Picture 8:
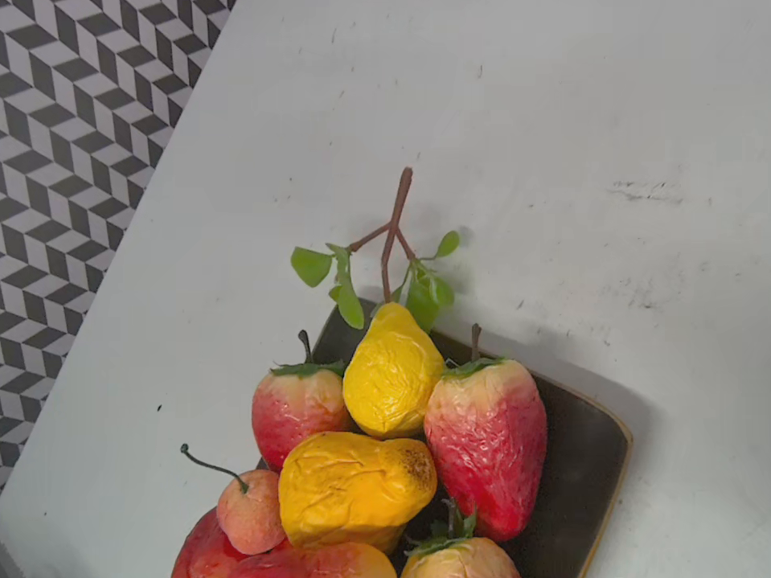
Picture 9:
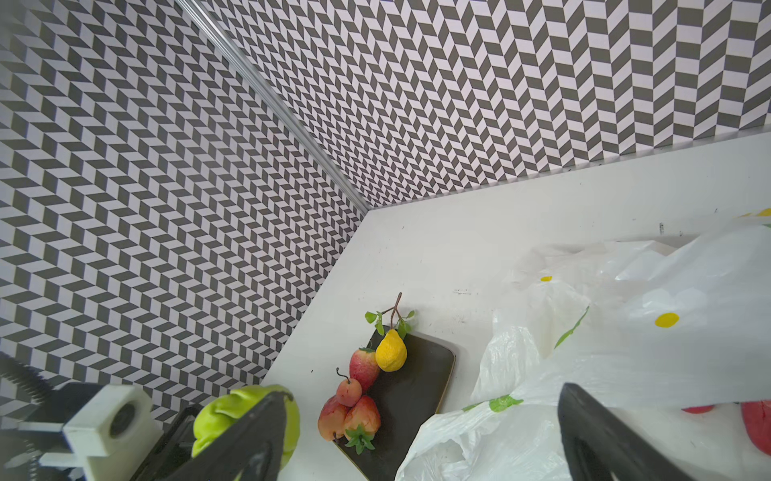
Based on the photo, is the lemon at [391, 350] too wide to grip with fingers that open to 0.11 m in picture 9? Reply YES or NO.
NO
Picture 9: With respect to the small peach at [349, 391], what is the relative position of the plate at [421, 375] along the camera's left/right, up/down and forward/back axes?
0.110 m right, 0.024 m up, 0.002 m back
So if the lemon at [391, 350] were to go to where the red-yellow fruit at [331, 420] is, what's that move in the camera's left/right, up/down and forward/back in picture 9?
0.087 m left, 0.089 m down, 0.023 m back
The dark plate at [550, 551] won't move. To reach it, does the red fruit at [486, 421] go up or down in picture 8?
down
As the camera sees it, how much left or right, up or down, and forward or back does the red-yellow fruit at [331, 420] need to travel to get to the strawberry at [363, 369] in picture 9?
0.044 m right, 0.055 m up, 0.035 m forward
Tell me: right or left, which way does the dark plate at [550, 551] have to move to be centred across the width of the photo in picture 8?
left
